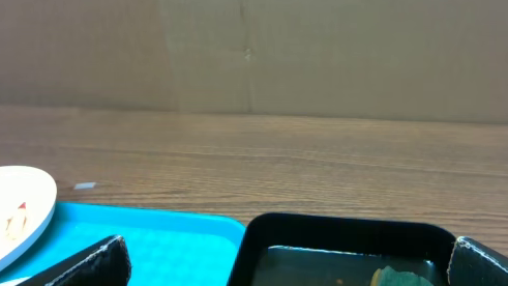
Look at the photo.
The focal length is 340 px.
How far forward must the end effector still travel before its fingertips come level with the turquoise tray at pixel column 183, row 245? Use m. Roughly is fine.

Around 0.20 m

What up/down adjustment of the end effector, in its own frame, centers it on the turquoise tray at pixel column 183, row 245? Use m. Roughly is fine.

0.18 m down

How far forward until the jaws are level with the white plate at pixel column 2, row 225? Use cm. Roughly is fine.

Around 21 cm

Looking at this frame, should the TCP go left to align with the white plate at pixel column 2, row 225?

Yes

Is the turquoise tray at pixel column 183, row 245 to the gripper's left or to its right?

Left

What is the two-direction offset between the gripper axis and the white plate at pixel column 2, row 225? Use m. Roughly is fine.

0.31 m left, then 0.17 m down

